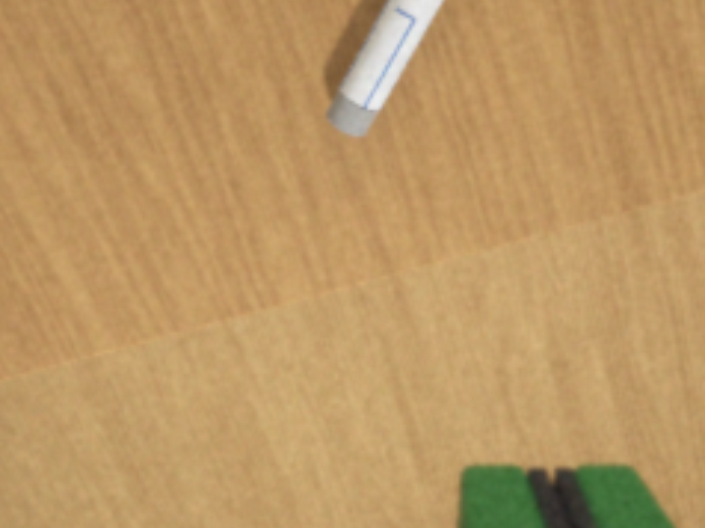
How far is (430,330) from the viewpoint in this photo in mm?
1510

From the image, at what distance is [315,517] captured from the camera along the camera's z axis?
1.684m

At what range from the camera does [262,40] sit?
357mm

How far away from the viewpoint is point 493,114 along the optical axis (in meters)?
0.372

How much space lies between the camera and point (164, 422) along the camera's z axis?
1.591 metres

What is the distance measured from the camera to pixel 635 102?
0.370 meters

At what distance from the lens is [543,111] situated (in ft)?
1.218

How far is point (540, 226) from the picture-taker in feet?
1.293
